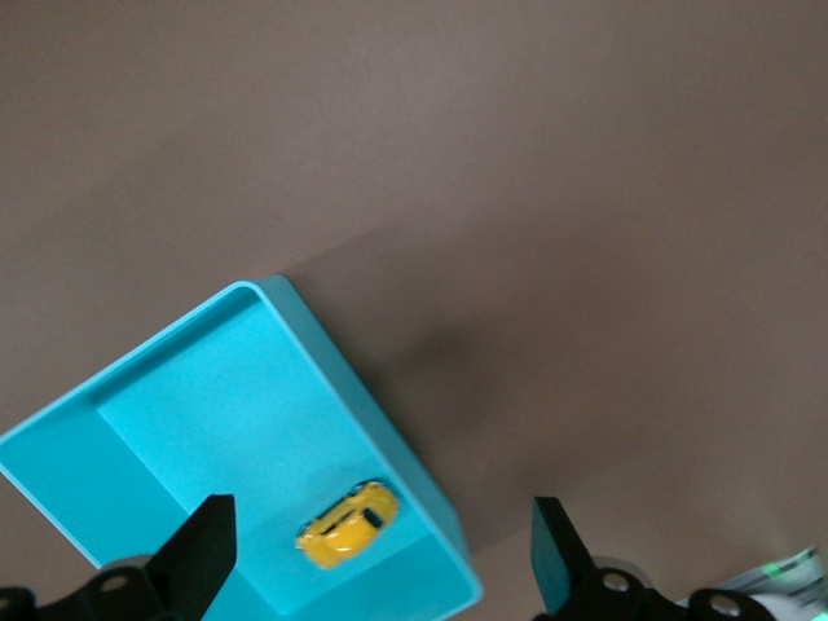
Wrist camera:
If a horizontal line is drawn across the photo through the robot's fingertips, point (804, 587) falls below it.
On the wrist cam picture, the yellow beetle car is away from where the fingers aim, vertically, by 15.3 cm down.
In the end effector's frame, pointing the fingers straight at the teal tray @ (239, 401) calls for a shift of 15.5 cm left and 4.3 cm down.
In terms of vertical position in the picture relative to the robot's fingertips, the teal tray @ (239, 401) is further up.
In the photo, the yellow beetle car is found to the left of the gripper.
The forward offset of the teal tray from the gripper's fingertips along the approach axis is 29.7 cm.
